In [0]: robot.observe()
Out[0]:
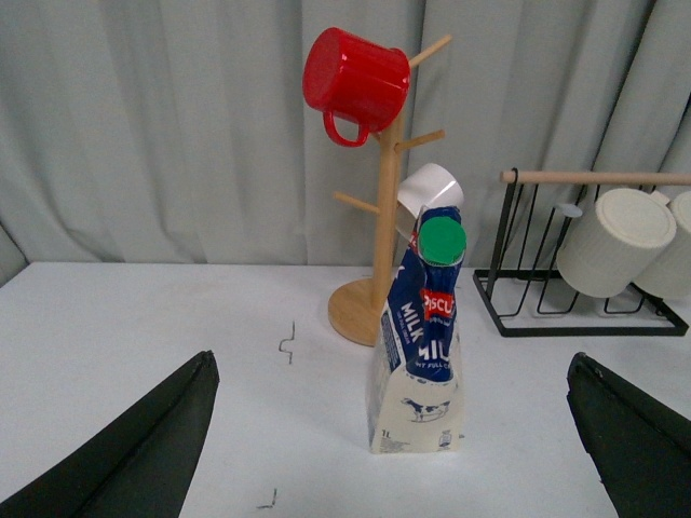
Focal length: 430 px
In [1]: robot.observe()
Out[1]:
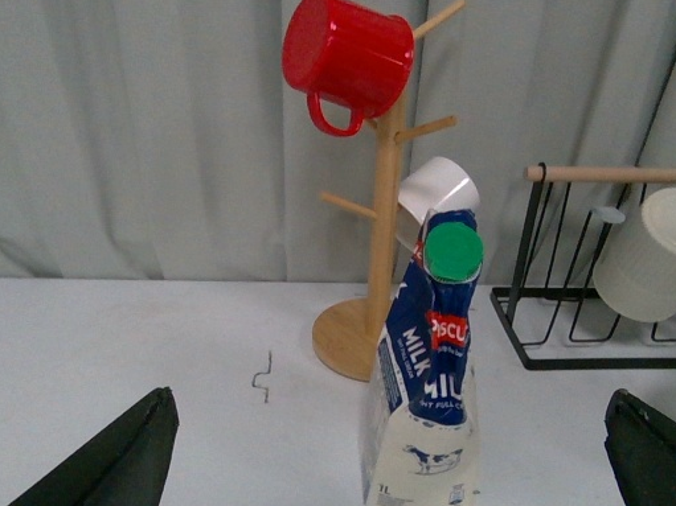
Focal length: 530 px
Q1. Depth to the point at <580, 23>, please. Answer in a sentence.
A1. Along the camera's viewing axis, the point at <580, 23> is 18.9 inches out.

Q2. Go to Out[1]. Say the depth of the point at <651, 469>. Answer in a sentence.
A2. The point at <651, 469> appears at a camera distance of 3.4 inches.

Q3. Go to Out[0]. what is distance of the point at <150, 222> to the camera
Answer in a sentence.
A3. Seen from the camera, the point at <150, 222> lies at a depth of 22.6 inches.

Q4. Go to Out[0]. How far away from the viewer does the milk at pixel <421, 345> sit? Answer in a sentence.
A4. The camera sees the milk at pixel <421, 345> at a depth of 10.2 inches.

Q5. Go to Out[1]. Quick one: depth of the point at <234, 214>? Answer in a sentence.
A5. Relative to the camera, the point at <234, 214> sits at a depth of 22.2 inches.

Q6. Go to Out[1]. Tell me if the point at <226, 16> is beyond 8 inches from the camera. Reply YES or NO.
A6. YES

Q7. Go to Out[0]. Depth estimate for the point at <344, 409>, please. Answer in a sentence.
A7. The distance between the lens and the point at <344, 409> is 16.3 inches.

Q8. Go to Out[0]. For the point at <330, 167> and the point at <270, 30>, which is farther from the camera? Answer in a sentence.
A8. Between the point at <330, 167> and the point at <270, 30>, the greater distance from the camera belongs to the point at <330, 167>.

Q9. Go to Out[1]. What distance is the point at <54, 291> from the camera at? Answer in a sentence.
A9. The point at <54, 291> lies at roughly 23.7 inches from the camera.

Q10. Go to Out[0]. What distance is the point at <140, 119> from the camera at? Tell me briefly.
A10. The scene depth at the point at <140, 119> is 19.4 inches.

